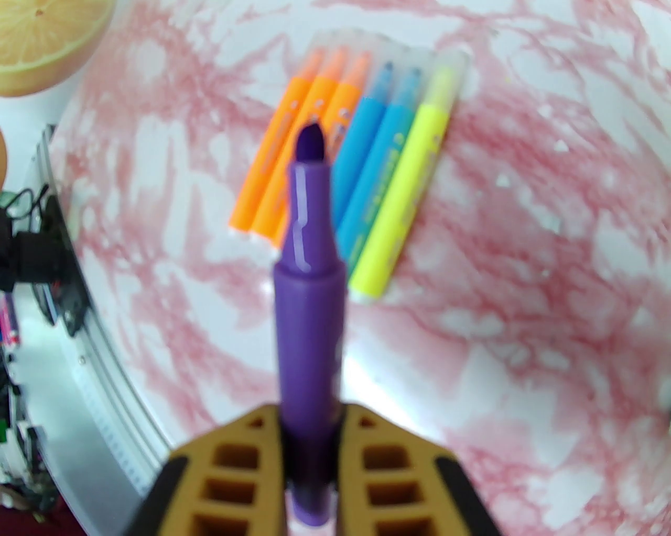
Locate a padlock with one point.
I can't answer that: there isn't a padlock in the photo.

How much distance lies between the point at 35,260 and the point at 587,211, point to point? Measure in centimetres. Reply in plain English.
The real-world distance between the point at 35,260 and the point at 587,211 is approximately 46.4 centimetres.

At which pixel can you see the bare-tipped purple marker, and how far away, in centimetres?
309,314, 6.4 centimetres

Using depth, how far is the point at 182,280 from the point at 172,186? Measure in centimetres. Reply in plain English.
The segment joining the point at 182,280 and the point at 172,186 has a length of 7.0 centimetres.

